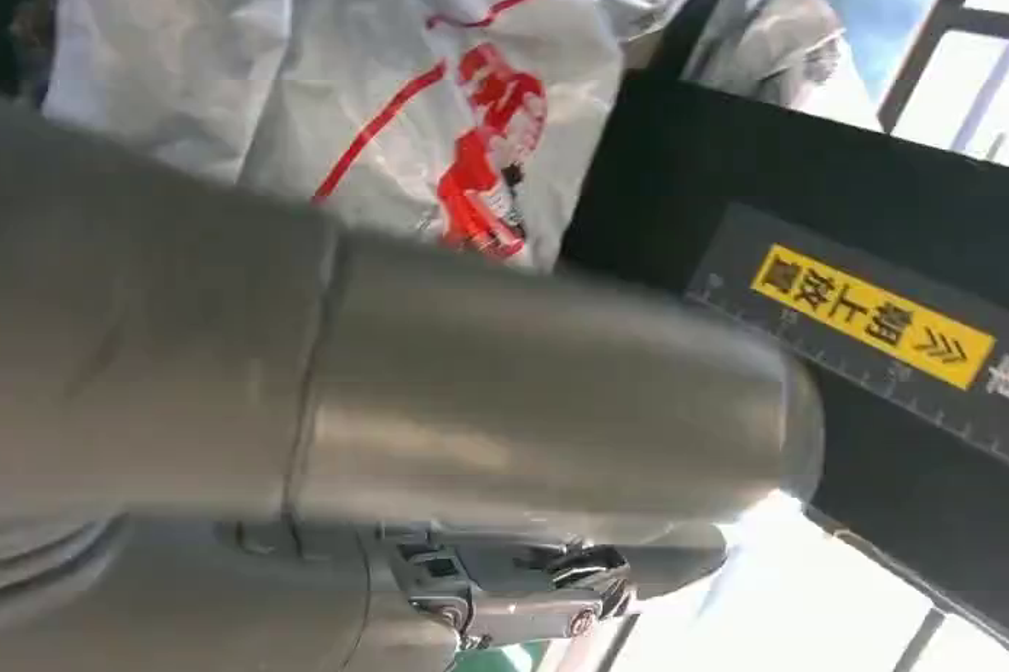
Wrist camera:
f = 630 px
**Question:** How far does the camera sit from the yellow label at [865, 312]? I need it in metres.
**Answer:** 0.245 m.

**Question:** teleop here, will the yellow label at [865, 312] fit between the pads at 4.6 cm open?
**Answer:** Yes.

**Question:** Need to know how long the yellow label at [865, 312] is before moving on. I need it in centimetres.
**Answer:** 9.3 cm.

